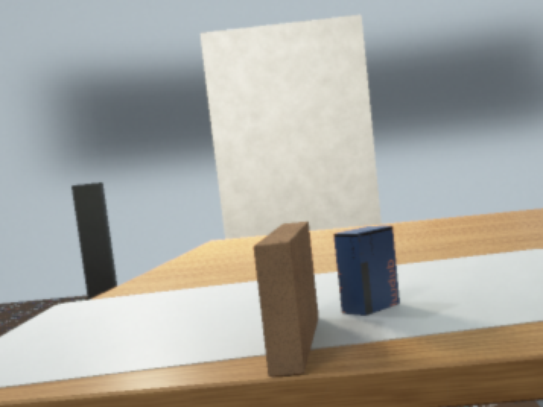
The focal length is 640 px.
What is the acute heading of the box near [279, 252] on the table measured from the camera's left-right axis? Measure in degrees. 82
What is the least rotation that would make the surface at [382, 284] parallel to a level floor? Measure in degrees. 90
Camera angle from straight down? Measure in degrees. 88
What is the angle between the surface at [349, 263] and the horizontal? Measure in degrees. 90
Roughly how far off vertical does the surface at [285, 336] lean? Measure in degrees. 0
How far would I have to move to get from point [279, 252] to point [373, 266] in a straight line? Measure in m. 0.169
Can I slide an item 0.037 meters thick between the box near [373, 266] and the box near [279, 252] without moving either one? No.
